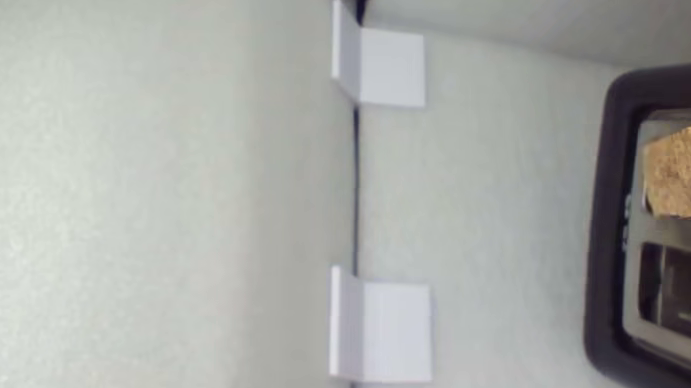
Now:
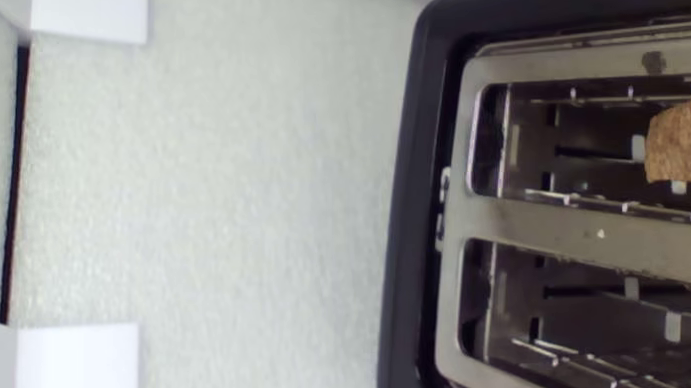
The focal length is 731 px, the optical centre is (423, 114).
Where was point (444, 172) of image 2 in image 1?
[627, 197]
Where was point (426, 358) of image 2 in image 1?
[616, 321]
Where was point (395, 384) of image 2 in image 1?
[596, 341]
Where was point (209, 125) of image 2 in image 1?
[465, 161]
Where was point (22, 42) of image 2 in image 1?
[355, 109]
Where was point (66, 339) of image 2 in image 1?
[390, 292]
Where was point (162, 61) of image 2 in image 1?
[435, 119]
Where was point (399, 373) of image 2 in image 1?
[598, 332]
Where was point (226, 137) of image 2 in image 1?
[476, 169]
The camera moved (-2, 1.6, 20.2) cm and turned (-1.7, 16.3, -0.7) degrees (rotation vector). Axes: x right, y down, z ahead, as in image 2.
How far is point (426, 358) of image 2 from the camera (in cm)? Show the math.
Match in image 1: (616, 321)
Lens distortion: small
Without the rotation = (616, 321) rotated by (1.7, -16.3, 0.7) degrees = (401, 292)
Shift in y = 292 - 358 = -66 px
Pixels from centre = 292 - 114 = 178 px
Depth = (focal length · move down - pixels from centre · move ahead) / shift = (731 · 1.6 - 178 · 20.2) / (-66) = (1169.6 - 3595.6) / (-66) = -2426 / (-66) = 36.8 cm
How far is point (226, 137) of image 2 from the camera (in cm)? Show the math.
Match in image 1: (476, 169)
Lens distortion: small
Without the rotation = (476, 169) rotated by (1.7, -16.3, 0.7) degrees = (265, 147)
Shift in x = 265 - 226 = 39 px
Pixels from centre = 265 - 423 = -158 px
Depth = (focal length · move right - pixels from centre · move ahead) / shift = (731 · (-2) - (-158) · 20.2) / 39 = (-1462 - (-3191.6)) / 39 = 1729.6 / 39 = 44.3 cm
